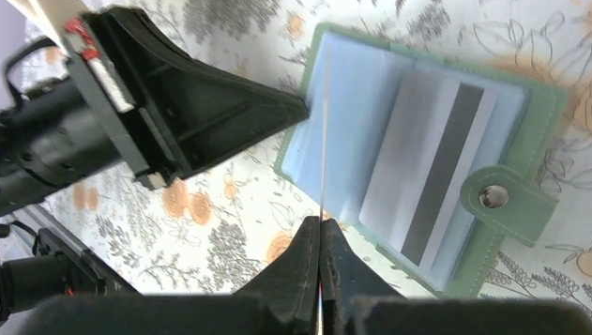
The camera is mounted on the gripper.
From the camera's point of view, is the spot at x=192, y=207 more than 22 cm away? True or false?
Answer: True.
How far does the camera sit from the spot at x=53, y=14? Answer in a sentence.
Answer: The image puts the spot at x=53, y=14 at a depth of 21.2 cm.
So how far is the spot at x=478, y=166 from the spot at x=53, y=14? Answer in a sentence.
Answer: The spot at x=478, y=166 and the spot at x=53, y=14 sit about 22.2 cm from each other.
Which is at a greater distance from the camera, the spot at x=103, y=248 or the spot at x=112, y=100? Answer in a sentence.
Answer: Comparing the spot at x=112, y=100 and the spot at x=103, y=248, the more distant object is the spot at x=103, y=248.
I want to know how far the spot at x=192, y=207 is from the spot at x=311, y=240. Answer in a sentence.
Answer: The distance from the spot at x=192, y=207 to the spot at x=311, y=240 is 25.9 cm.
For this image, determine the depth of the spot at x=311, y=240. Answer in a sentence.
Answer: Looking through the camera, the spot at x=311, y=240 is about 11.5 cm away.
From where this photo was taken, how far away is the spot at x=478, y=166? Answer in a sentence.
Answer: The z-distance from the camera to the spot at x=478, y=166 is 18.4 cm.
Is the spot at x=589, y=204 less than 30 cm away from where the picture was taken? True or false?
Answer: True.
